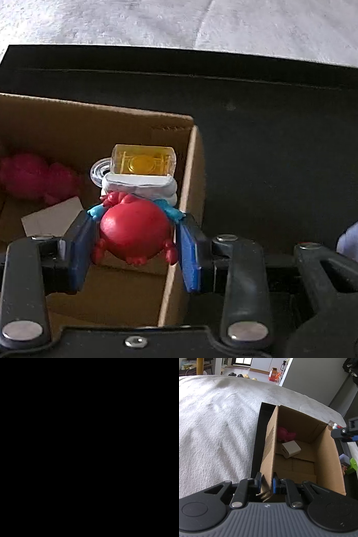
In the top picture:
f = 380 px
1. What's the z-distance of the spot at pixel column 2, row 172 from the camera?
27.0 centimetres
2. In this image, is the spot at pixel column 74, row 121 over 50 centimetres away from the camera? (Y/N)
N
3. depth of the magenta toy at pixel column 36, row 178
27.1 centimetres
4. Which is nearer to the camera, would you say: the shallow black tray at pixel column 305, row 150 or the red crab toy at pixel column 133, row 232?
the red crab toy
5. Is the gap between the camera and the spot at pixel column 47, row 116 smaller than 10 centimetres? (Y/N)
N
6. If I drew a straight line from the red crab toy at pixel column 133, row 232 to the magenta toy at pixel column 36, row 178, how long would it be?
17.3 centimetres
